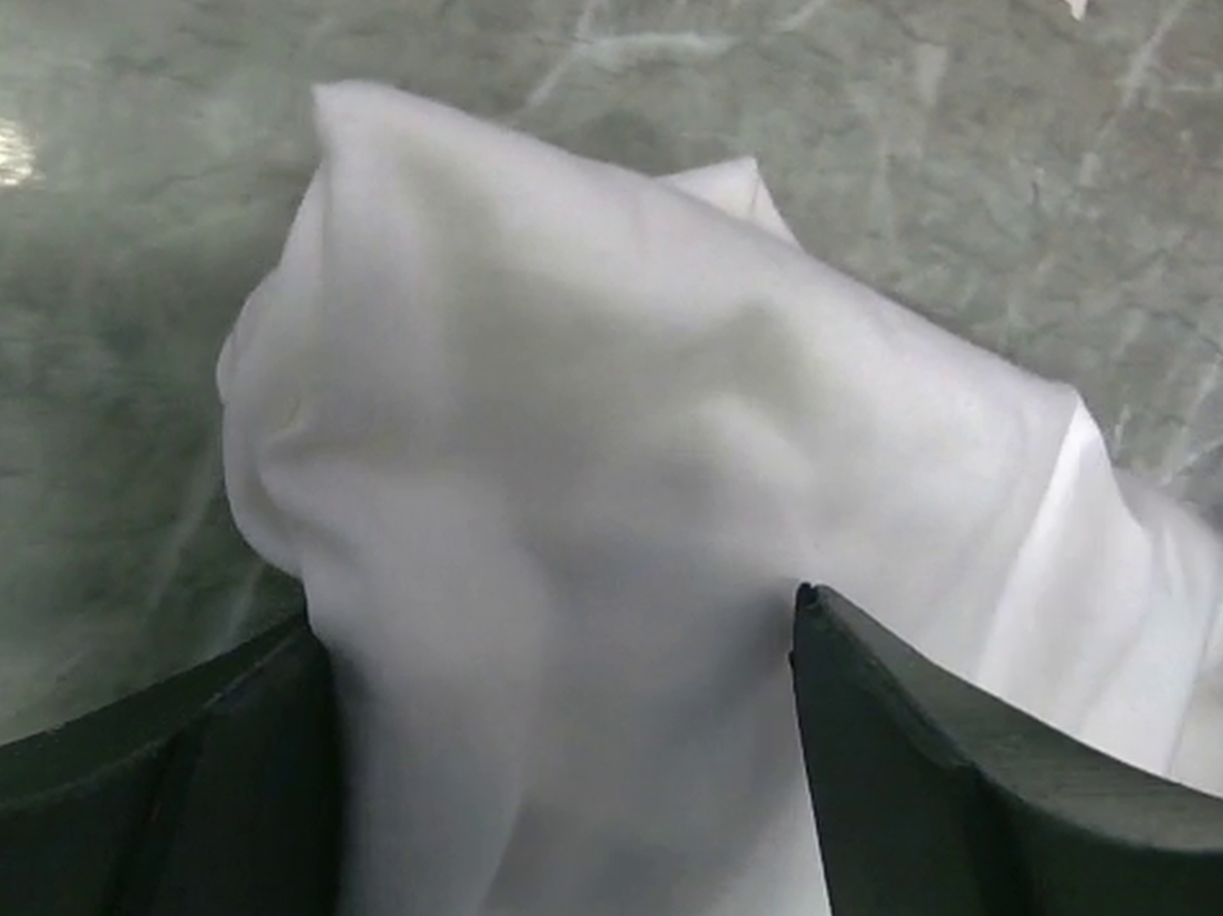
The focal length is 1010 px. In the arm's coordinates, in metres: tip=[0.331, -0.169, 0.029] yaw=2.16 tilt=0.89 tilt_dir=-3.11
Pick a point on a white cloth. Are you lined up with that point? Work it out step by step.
White cloth: pixel (559, 413)
Going straight down, the gripper lands at: (585, 601)
Error right in the picture ≈ -0.005 m
Error up in the picture ≈ 0.029 m
Picture right, in the arm's axes = (cos(yaw), sin(yaw)) = (cos(2.16), sin(2.16)) = (-0.556, 0.831)
Picture up, in the arm's axes = (-sin(yaw), cos(yaw)) = (-0.831, -0.556)
Move = error right × picture right + error up × picture up = -0.005 × (-0.556, 0.831) + 0.029 × (-0.831, -0.556) = (-0.021, -0.020) m
Target = tip + move = (0.331, -0.169) + (-0.021, -0.020) = (0.310, -0.189) m
Distance to move = √((-0.021)² + (-0.020)²) = 0.029 m
Lined up (within 0.02 m)? 0.029 ≥ 0.02, so no
